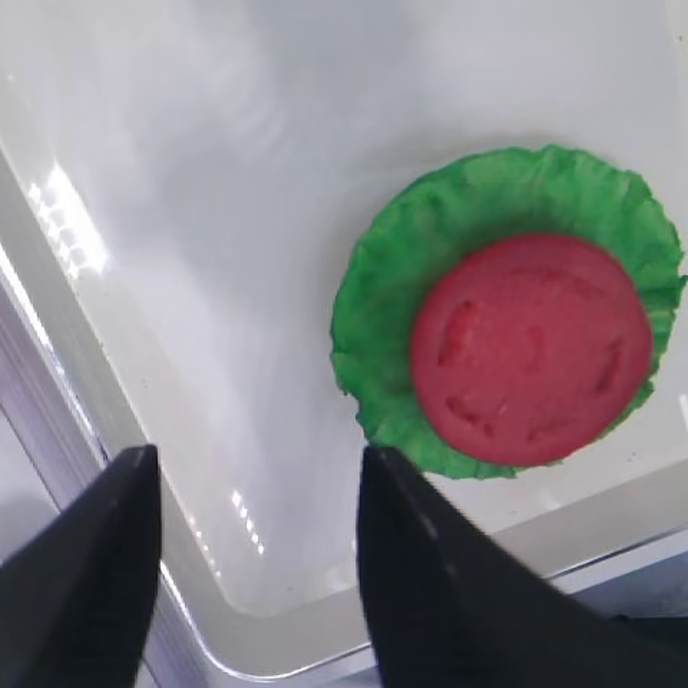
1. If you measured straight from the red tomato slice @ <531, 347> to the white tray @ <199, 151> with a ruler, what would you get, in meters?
0.128
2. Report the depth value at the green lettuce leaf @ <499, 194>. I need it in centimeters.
22.8
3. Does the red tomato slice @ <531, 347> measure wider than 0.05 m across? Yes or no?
Yes
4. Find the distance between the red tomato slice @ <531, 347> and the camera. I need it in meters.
0.232
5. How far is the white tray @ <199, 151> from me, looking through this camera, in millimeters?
237
